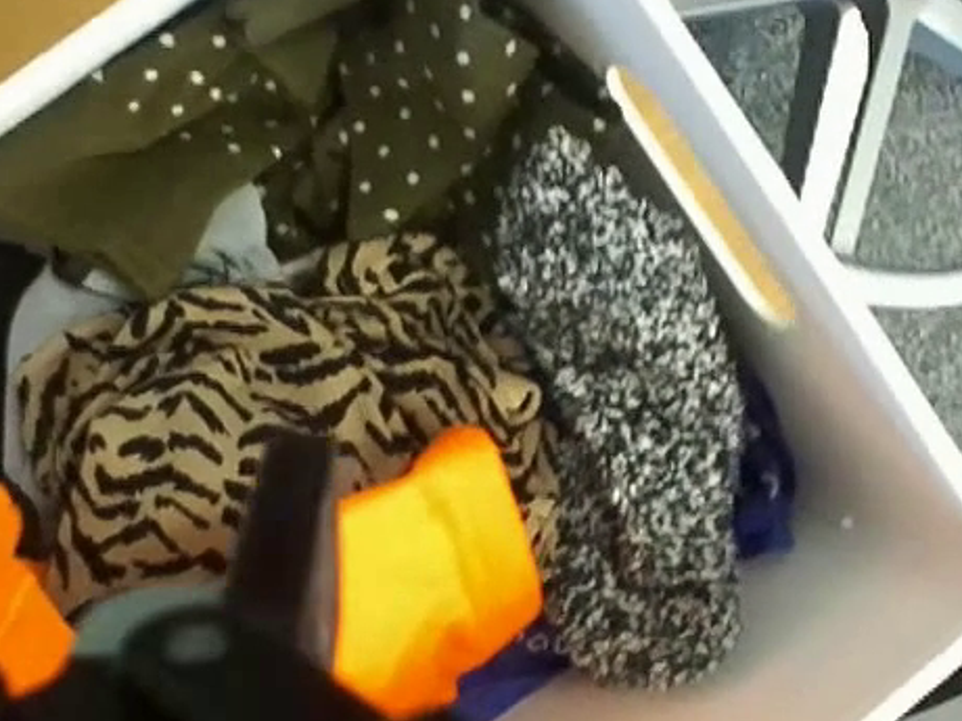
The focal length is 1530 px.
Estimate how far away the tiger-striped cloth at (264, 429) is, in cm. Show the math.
Physical span ≈ 16.0 cm
Edge pixels: (36, 467), (538, 385)
Span in the image = sqrt((538 - 36)^2 + (467 - 385)^2) = 509 px
Depth = focal length * physical span / span in the image = 1530 * 16.0 / 509 = 48.1 cm
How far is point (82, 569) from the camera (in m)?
0.45
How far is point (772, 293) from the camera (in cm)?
47.5
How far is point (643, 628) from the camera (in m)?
0.51
